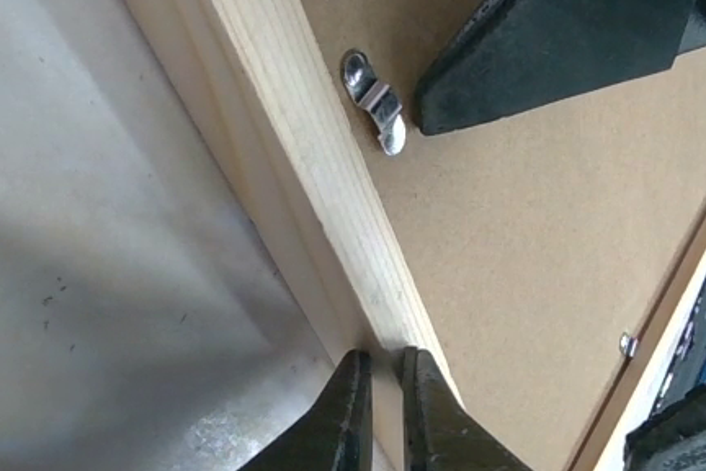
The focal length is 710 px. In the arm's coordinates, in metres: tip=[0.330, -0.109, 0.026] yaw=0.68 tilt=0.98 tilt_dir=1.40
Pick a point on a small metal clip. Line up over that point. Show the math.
Small metal clip: pixel (373, 97)
Spot straight below the gripper: (387, 369)
Offset right in the image ≈ 0.005 m
Offset up in the image ≈ 0.055 m
Image right, in the arm's axes = (cos(yaw), sin(yaw)) = (cos(0.68), sin(0.68)) = (0.778, 0.629)
Image up, in the arm's axes = (-sin(yaw), cos(yaw)) = (-0.629, 0.778)
Move = offset right · image right + offset up · image up = 0.005 · (0.778, 0.629) + 0.055 · (-0.629, 0.778) = (-0.031, 0.046) m
New position = tip + move = (0.330, -0.109) + (-0.031, 0.046) = (0.299, -0.063) m
Length of the move = √((-0.031)² + 0.046²) = 0.055 m
Lined up before the move (within 0.02 m)? 0.055 ≥ 0.02, so no
